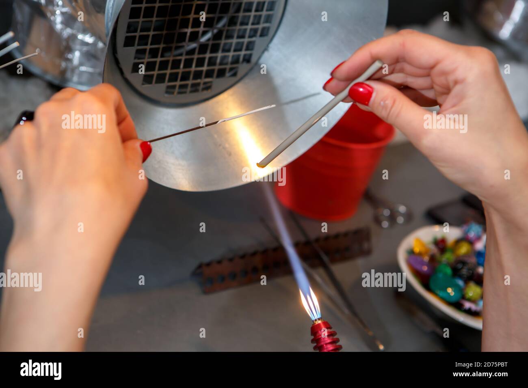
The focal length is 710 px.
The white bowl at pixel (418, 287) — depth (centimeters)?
61.1
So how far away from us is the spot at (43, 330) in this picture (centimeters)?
41.4
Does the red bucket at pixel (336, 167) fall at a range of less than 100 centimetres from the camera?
Yes
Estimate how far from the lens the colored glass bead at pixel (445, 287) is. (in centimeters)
60.8
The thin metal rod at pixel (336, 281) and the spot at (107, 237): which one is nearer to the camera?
spot at (107, 237)
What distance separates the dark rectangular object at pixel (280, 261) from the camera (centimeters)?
64.4
